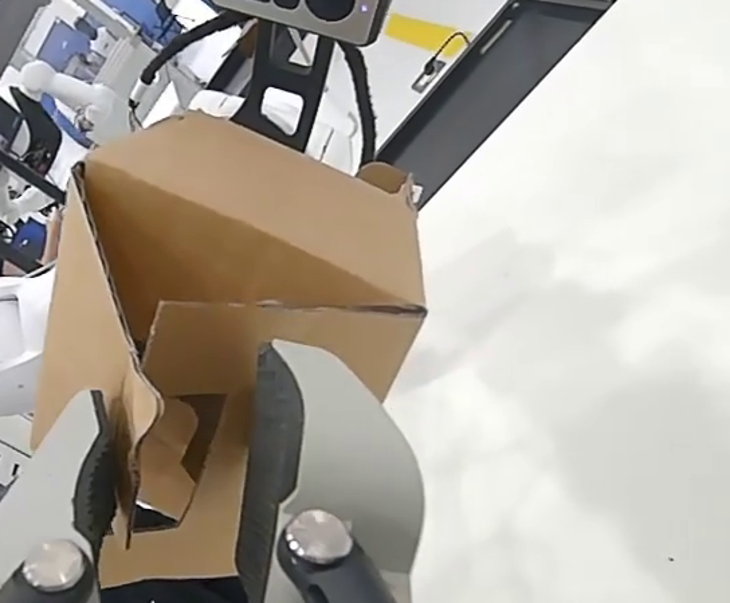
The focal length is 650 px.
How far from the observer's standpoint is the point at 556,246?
482 mm

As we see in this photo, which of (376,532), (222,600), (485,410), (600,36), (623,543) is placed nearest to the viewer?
(376,532)

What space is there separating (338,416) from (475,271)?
0.439m

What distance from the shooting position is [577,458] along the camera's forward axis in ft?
1.225

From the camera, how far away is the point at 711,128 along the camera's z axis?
1.462 feet

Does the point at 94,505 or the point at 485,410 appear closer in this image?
the point at 94,505

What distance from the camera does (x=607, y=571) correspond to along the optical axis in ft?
1.067

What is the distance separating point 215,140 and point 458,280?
373mm

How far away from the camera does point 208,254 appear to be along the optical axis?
5.74 inches

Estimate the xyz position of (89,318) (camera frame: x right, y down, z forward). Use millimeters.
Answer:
(-57, 4, 128)

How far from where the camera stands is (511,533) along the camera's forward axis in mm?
372

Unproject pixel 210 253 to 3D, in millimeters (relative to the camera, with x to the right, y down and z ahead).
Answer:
(-35, -10, 146)

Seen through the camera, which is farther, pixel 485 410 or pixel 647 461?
pixel 485 410

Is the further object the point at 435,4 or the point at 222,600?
the point at 435,4

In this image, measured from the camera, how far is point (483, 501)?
397 mm

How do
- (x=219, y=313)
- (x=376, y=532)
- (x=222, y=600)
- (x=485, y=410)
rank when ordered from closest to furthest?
(x=376, y=532) → (x=219, y=313) → (x=485, y=410) → (x=222, y=600)

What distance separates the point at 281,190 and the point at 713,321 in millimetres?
280

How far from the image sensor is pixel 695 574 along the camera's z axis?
300 millimetres

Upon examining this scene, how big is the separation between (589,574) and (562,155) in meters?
0.313

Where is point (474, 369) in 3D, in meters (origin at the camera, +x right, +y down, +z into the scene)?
(0.070, 0.050, 0.468)

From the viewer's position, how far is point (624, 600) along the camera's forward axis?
0.312 metres

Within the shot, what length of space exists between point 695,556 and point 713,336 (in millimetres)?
112

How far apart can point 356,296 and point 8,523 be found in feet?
0.291
